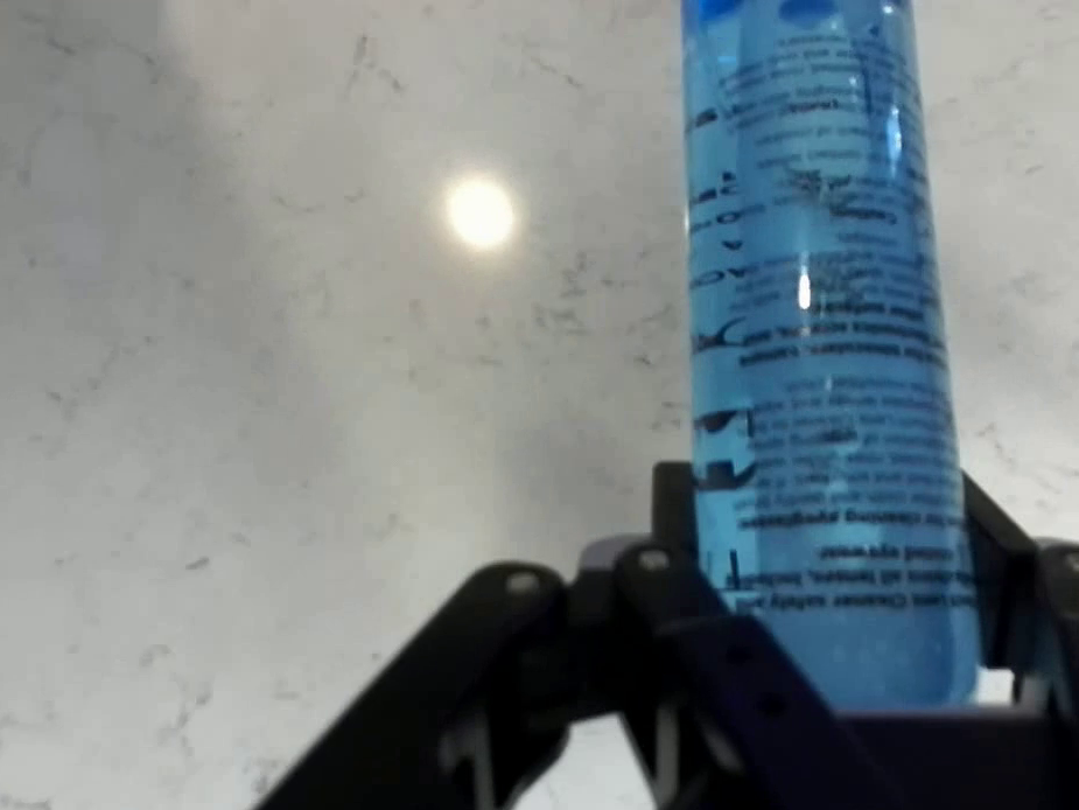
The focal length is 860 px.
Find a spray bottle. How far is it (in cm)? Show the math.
Position in the image: (824, 350)
Edge pixels: (691, 366), (944, 340)
Span in pixels = √((944 - 691)² + (366 - 340)²) = 254 px
Actual span ≈ 4.3 cm
Depth = focal length × actual span / span in pixels = 860 × 4.3 / 254 = 14.6 cm
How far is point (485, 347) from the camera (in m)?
0.230
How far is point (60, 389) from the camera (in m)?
0.230
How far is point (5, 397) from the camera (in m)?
0.230
